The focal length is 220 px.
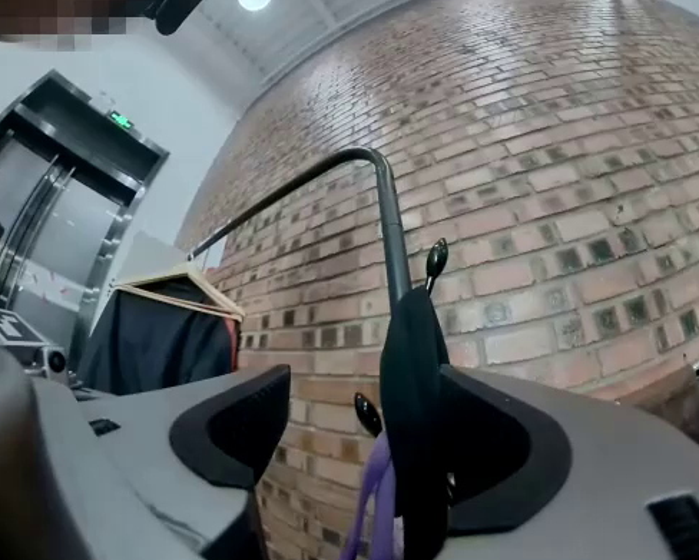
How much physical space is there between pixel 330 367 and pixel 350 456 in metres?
0.206

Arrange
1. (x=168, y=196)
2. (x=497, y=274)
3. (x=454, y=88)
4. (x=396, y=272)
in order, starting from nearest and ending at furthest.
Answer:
(x=396, y=272) → (x=497, y=274) → (x=454, y=88) → (x=168, y=196)

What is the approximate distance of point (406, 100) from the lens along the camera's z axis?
27.37 inches

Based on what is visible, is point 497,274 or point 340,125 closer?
point 497,274

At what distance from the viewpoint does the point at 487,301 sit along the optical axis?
36.4cm

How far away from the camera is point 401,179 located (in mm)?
571

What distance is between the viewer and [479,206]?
42.2 cm

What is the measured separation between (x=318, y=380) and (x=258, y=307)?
371 millimetres

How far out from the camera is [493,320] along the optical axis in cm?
34.8

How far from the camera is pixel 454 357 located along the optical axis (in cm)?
36.8

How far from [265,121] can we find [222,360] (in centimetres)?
217.5

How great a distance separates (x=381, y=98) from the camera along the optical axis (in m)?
0.795

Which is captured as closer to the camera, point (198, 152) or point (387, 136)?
point (387, 136)

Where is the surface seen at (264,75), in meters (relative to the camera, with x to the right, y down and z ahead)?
(-1.746, -3.930, 3.042)

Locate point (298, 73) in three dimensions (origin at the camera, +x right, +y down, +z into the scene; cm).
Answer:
(-72.1, -269.0, 211.3)

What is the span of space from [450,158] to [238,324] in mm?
900

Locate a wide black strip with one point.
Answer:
[418, 381]

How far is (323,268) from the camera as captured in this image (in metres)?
0.631
